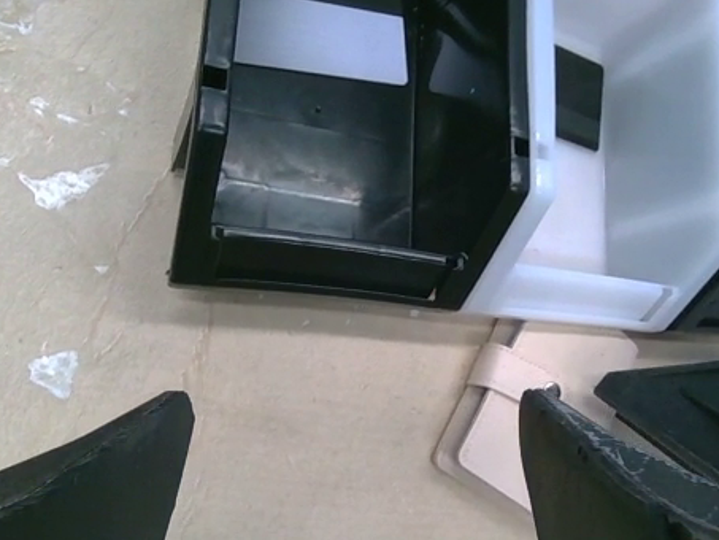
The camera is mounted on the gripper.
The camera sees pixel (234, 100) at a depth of 27.2 centimetres.
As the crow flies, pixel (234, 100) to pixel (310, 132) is 3.5 centimetres.
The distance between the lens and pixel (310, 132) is 28.3 centimetres.
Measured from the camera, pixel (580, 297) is 27.9 centimetres away.
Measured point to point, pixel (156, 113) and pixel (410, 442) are 17.9 centimetres apart.
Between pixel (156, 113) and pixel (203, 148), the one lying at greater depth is pixel (156, 113).
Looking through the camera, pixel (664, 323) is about 30.1 centimetres away.
